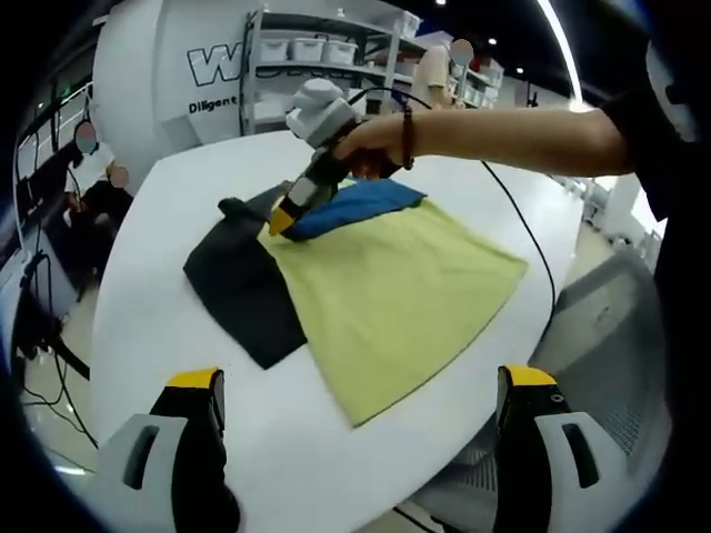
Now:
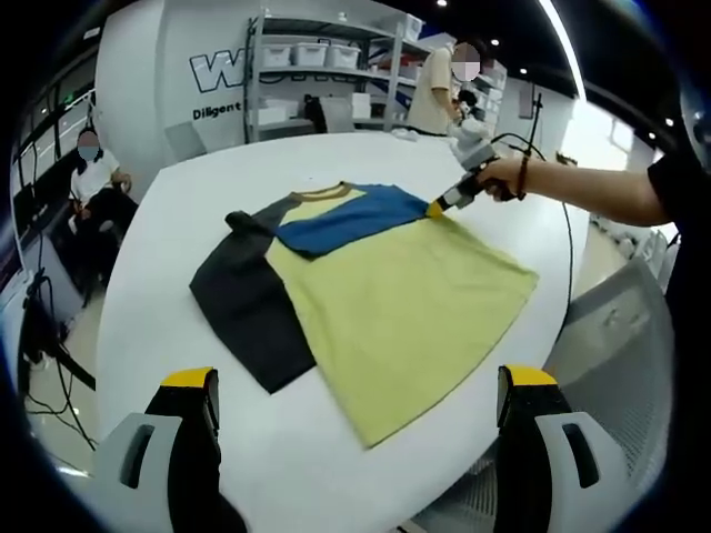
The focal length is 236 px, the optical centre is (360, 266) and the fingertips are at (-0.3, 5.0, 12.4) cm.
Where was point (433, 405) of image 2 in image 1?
[423, 383]
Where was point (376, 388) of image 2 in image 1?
[364, 365]
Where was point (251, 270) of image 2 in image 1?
[244, 252]
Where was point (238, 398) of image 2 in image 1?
[233, 374]
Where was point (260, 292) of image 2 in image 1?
[253, 273]
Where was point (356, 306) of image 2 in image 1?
[345, 286]
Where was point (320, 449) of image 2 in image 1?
[310, 427]
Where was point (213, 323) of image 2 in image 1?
[207, 304]
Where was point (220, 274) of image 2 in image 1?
[213, 257]
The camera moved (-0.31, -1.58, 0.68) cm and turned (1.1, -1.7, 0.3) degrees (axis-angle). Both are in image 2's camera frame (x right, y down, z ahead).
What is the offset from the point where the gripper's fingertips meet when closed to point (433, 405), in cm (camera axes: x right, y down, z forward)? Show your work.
Match in image 1: (423, 383)
Lens distortion: too large to triangulate
Estimated depth: about 18.2 cm
Right of the camera: about 6.7 cm
Down from the camera: about 12.8 cm
From the fingertips = (right, down, depth) - fingertips = (6.7, 12.8, 18.2) - (-0.3, 5.0, 12.4) = (7.0, 7.8, 5.8) cm
If I closed now, would that point be between the fingertips? no
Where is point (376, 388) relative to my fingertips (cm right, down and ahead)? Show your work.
Match in image 1: (364, 365)
Lens distortion: too large to triangulate
Estimated depth: about 19.1 cm
Right of the camera: about 1.4 cm
Down from the camera: about 10.9 cm
From the fingertips = (right, down, depth) - fingertips = (1.4, 10.9, 19.1) - (-0.3, 5.0, 12.4) = (1.7, 5.9, 6.7) cm
If I closed now, would that point be between the fingertips? no
